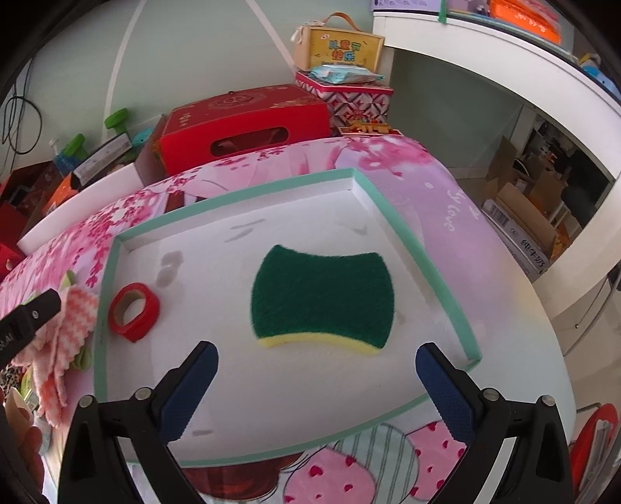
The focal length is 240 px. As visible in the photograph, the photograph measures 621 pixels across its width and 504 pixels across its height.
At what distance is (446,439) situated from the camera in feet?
0.418

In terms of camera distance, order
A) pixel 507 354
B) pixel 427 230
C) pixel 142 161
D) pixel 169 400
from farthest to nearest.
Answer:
1. pixel 142 161
2. pixel 427 230
3. pixel 507 354
4. pixel 169 400

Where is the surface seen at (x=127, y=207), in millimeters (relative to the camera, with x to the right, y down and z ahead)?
(-282, -100, 267)

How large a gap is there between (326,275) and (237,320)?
0.262ft

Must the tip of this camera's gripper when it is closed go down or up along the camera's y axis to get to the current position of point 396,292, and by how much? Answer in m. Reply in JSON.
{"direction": "up", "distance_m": 0.021}

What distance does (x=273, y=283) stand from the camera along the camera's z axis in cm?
16.6

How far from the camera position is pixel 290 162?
30.7cm

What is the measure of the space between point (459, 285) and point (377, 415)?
0.145 metres

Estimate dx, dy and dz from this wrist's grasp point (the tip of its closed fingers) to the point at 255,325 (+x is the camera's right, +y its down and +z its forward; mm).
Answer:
(-39, -2, 21)

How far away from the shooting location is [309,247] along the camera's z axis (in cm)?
22.3

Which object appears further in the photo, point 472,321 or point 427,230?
point 427,230

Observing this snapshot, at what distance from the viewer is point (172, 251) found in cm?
22.2

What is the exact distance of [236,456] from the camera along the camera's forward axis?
0.125m

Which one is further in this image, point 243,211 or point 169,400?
point 243,211

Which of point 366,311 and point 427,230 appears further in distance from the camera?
point 427,230

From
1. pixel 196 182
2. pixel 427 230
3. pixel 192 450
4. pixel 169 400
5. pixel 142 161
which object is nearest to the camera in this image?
pixel 169 400

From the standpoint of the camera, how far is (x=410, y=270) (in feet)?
0.667

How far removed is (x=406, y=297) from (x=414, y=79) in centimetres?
86.5

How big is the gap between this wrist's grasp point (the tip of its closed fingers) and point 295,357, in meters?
0.048

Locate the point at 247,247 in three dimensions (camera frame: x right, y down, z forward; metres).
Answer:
(-0.065, -0.025, 0.223)

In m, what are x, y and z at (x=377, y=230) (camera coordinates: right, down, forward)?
(0.064, -0.045, 0.236)

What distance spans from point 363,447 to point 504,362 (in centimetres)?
15.2

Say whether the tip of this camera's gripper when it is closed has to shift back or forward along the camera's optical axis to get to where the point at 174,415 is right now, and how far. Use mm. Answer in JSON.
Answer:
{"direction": "back", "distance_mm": 68}

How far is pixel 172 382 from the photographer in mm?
69

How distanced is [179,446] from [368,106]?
0.681 meters

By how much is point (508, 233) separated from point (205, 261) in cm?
53.9

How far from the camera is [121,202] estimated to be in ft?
0.912
